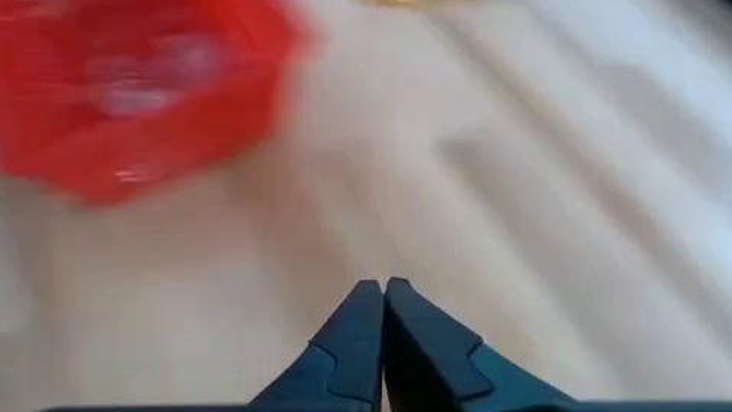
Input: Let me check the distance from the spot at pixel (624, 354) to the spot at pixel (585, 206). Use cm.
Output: About 6.3 centimeters
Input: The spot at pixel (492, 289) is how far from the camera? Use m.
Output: About 0.198 meters
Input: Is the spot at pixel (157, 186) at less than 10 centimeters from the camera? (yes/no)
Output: No
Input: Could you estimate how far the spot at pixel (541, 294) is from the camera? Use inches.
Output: About 7.8 inches
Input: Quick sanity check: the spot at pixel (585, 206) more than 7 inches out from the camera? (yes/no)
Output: Yes
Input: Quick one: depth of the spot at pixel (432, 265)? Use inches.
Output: About 7.9 inches
